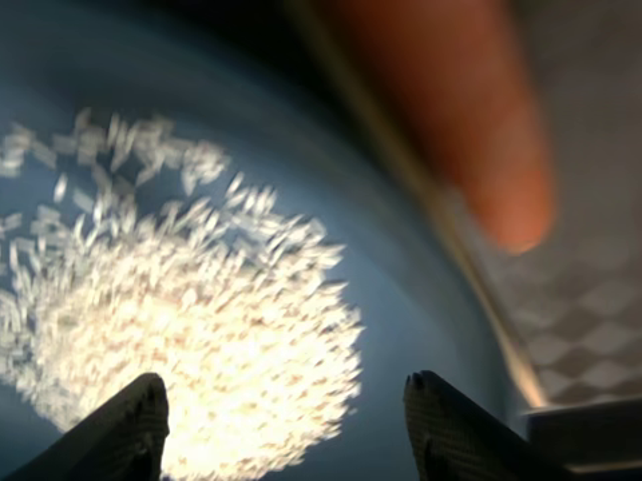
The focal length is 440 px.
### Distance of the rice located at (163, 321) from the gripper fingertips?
approximately 2.1 in

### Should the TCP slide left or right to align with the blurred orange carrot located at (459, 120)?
right

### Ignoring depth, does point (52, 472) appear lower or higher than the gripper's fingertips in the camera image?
lower

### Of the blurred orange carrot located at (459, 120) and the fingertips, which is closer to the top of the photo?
the blurred orange carrot located at (459, 120)

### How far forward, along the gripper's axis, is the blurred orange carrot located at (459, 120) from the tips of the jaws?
approximately 1.2 in

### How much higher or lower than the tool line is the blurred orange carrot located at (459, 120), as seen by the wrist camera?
up: 2.1 in

